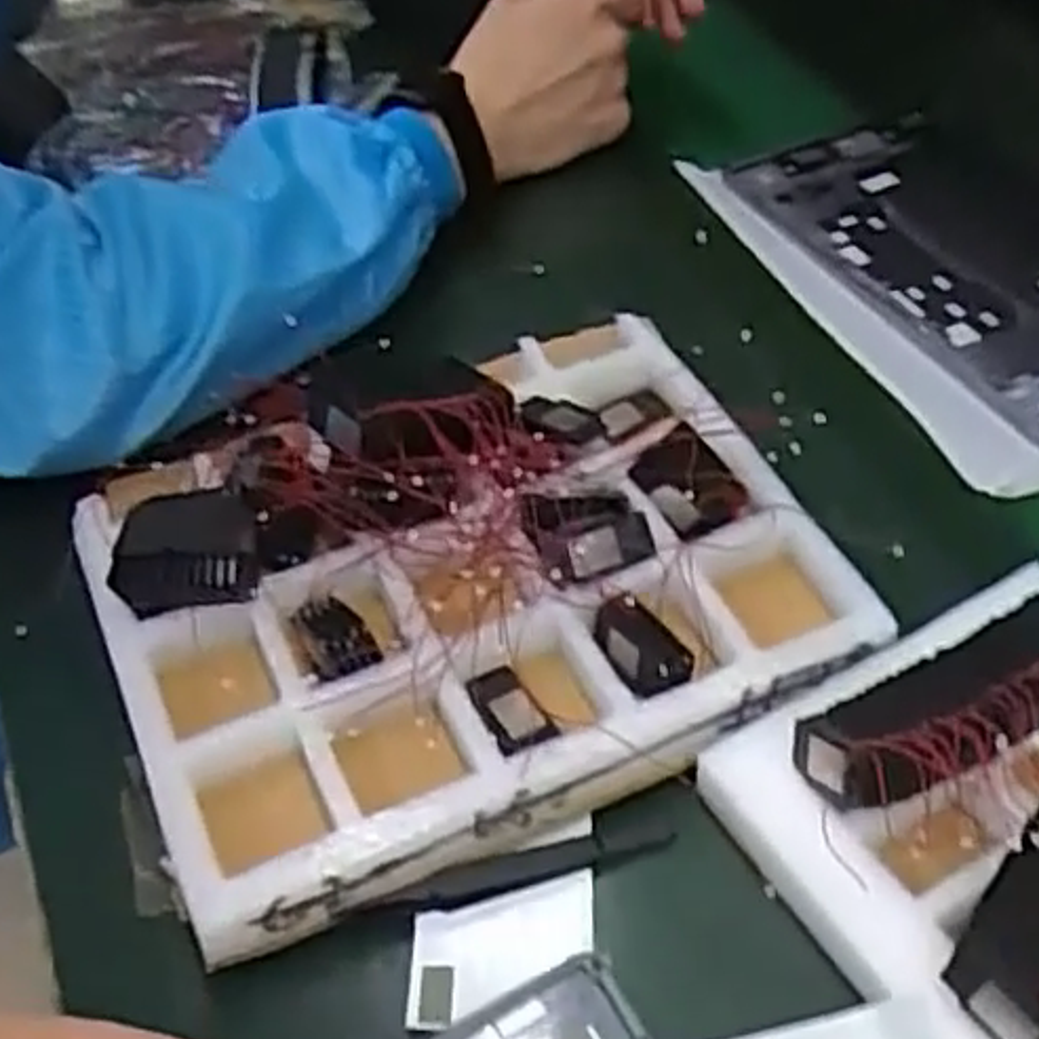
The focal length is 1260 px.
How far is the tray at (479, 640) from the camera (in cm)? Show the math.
Edge pixels: (165, 875), (867, 582)
Actual size ≈ 28.4 cm
Size in pixels = √((867 − 165)² + (875 − 582)²) = 761 px
Depth = focal length × actual size ÷ size in pixels = 1260 × 28.4 ÷ 761 = 47.0 cm
